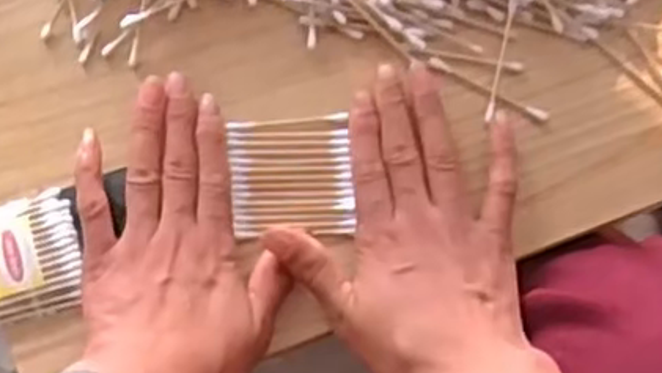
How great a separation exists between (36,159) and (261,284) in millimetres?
147

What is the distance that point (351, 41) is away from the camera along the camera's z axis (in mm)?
566

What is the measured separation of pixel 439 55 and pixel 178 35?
0.15 m

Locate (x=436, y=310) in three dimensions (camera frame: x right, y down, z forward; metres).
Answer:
(0.052, 0.062, 0.484)

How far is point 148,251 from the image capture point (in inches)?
19.67

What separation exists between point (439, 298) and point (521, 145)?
0.12 meters

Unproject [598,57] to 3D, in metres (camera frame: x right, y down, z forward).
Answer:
(0.153, -0.074, 0.581)

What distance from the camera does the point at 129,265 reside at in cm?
49.4

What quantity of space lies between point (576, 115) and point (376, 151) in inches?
4.70

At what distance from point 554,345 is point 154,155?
0.23 metres

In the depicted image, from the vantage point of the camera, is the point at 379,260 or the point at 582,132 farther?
the point at 582,132

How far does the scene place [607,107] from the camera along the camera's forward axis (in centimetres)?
57.1

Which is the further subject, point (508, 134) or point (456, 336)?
point (508, 134)

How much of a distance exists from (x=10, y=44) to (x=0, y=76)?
0.02m

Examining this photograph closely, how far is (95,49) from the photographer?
553 millimetres

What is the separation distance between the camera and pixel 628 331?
50.1cm

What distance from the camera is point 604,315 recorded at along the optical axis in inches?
19.72

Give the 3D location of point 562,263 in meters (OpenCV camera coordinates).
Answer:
(0.130, 0.044, 0.559)

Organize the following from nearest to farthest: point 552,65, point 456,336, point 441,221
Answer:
point 456,336 → point 441,221 → point 552,65

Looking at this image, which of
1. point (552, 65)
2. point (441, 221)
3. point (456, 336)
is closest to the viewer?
point (456, 336)

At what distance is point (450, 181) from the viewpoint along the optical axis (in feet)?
1.74

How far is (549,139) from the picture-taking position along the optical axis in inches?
22.05
